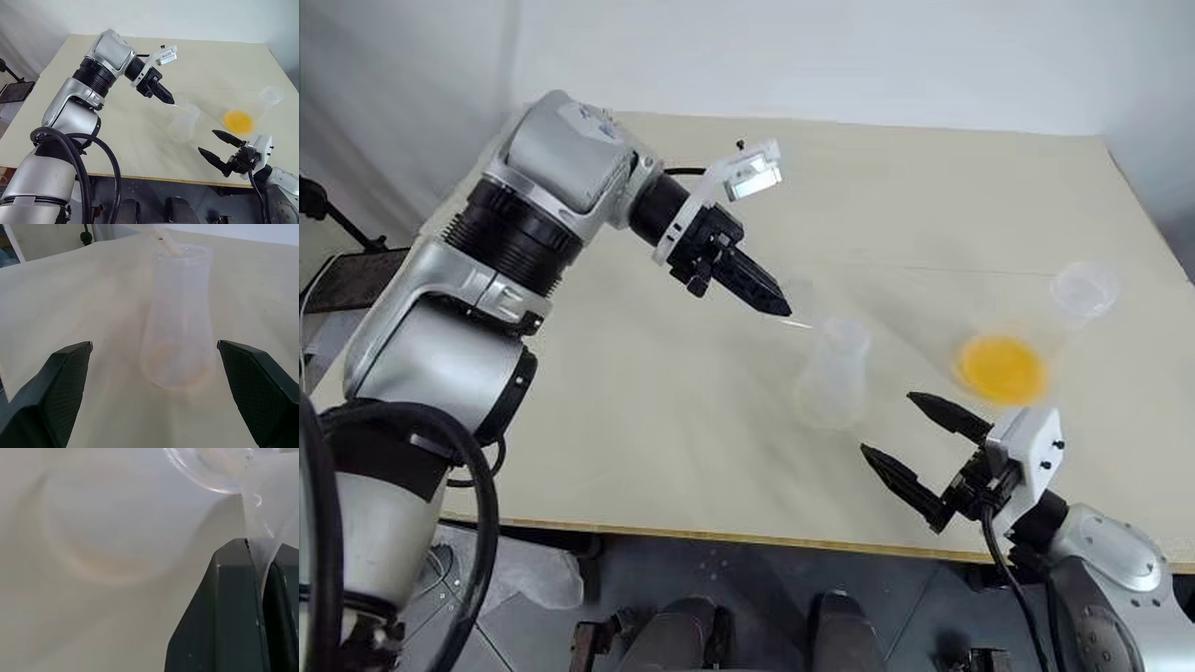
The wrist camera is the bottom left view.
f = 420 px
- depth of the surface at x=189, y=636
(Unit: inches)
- Around 2.6in.
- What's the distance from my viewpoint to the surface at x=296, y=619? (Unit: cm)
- Around 6.3cm.
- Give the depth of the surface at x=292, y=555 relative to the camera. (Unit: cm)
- Around 7.6cm.
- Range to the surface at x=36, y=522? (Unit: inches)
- Around 9.2in.
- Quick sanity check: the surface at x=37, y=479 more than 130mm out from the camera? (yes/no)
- Yes.
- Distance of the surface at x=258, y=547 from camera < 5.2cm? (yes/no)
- No.
